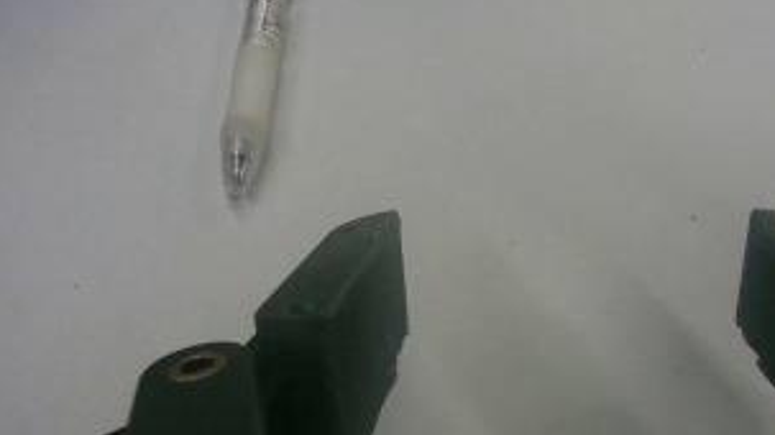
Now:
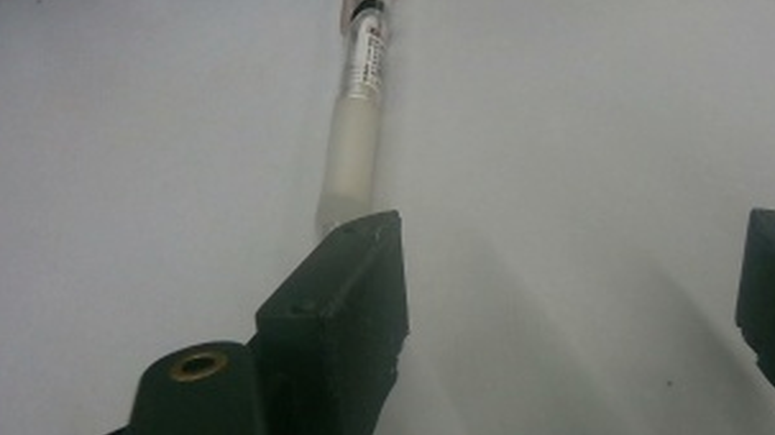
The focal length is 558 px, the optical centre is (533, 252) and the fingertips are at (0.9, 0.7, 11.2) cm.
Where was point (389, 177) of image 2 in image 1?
[289, 135]
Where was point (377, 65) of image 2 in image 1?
[276, 18]
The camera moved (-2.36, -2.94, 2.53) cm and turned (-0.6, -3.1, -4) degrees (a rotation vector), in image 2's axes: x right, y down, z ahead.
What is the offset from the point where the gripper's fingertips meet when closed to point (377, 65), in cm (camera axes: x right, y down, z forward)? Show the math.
Same point in image 1: (276, 18)
Lens distortion: small
Without the rotation = (276, 18) rotated by (0.6, 3.1, 4) degrees = (327, 0)
Shift in y = 0 - 65 = -65 px
Pixels from centre = 0 - 252 = -252 px
Depth = (focal length * move down - pixels from centre * move ahead) / shift = (558 * (-2.94) - (-252) * 2.53) / (-65) = (-1640.52 - (-637.56)) / (-65) = -1002.96 / (-65) = 15.4 cm
Right of the camera = (x - centre x) * depth / focal length = (377 - 533) * 15.4 / 558 = -4.3 cm
Down from the camera = (y - centre y) * depth / focal length = (65 - 252) * 15.4 / 558 = -5.2 cm
Offset = (right, down, depth) - fingertips = (-4.3, -5.2, 15.4) - (0.9, 0.7, 11.2) = (-5.2, -5.9, 4.2) cm
Would closing now pinch that exact spot? no
